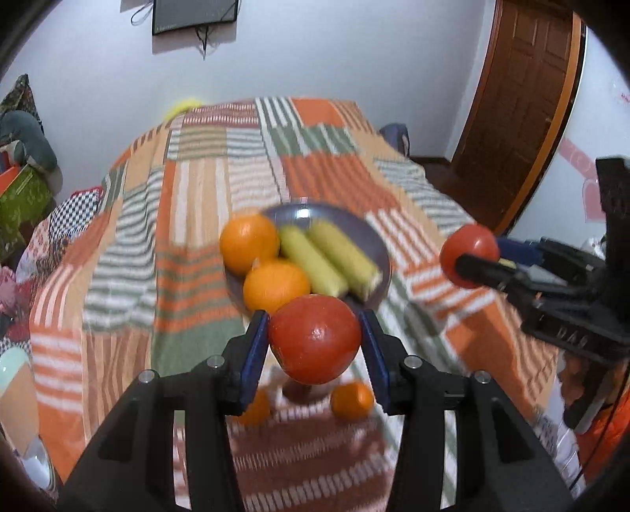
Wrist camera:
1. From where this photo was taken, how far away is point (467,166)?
From the viewpoint of this photo, point (467,166) is 178.2 centimeters away.
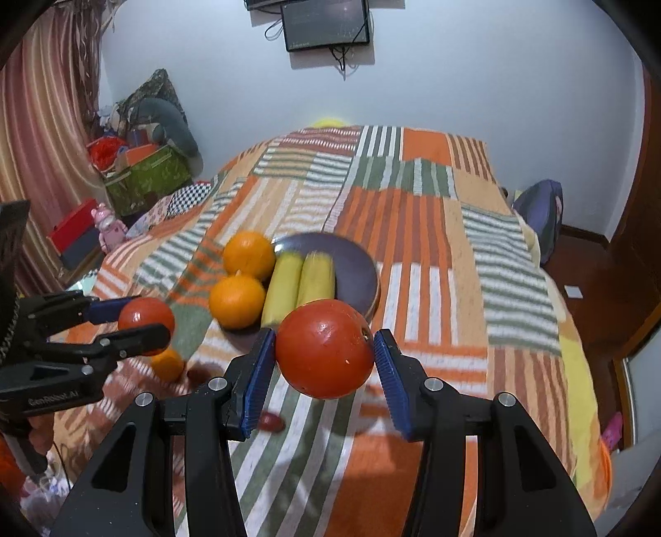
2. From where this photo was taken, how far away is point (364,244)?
From the viewpoint of this photo, point (364,244) is 34.9 centimeters away.
